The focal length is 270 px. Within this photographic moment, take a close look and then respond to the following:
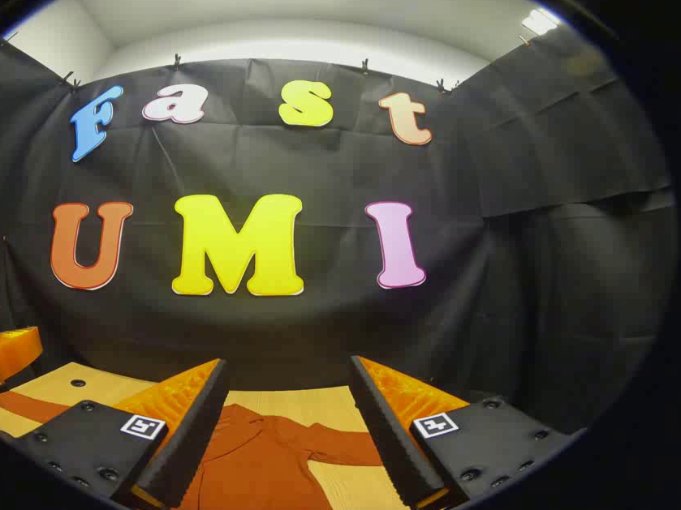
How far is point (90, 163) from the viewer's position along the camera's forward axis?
47.4cm

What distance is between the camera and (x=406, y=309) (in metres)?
0.807

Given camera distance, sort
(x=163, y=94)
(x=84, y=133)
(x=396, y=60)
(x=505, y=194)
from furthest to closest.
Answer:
1. (x=396, y=60)
2. (x=505, y=194)
3. (x=163, y=94)
4. (x=84, y=133)

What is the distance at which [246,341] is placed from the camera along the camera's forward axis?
0.641 meters

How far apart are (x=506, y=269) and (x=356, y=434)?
80.6 centimetres

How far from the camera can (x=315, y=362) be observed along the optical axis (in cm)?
70.8

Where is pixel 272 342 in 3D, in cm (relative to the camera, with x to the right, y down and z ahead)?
(-17.8, 27.6, 66.4)

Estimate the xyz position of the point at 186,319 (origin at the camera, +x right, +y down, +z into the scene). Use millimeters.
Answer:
(-402, 201, 589)

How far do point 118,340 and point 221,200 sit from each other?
0.582 metres

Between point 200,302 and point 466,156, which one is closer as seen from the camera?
point 200,302

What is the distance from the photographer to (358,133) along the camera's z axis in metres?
0.870

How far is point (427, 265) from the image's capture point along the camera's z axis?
0.841m

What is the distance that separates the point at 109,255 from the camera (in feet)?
1.714

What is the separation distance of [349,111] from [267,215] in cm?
59.3

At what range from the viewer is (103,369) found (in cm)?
50.3

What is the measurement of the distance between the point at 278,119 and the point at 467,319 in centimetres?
106.4

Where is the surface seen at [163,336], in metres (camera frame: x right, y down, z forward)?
(-0.476, 0.269, 0.570)

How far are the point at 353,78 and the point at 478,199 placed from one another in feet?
2.615

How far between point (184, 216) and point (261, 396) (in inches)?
24.77

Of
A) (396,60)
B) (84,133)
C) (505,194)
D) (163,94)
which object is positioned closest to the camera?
(84,133)

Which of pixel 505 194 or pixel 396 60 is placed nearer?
pixel 505 194

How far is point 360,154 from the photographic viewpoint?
33.60 inches
